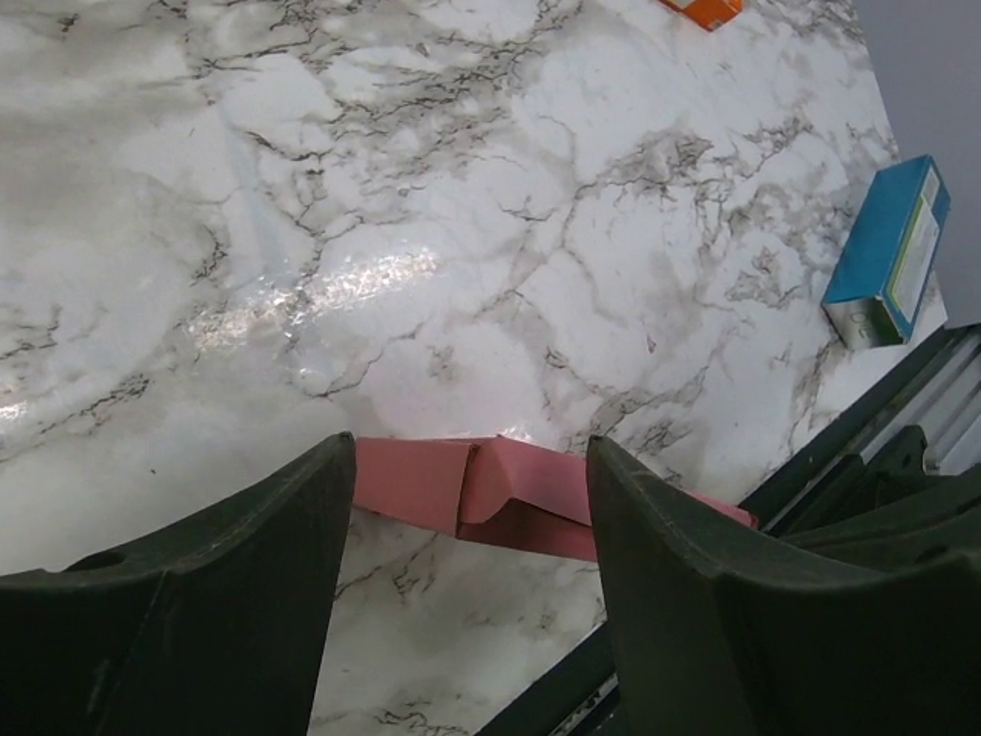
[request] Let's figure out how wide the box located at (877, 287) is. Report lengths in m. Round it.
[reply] Looks like 0.06 meters.
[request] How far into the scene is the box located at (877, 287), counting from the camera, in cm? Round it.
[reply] Around 41 centimeters.
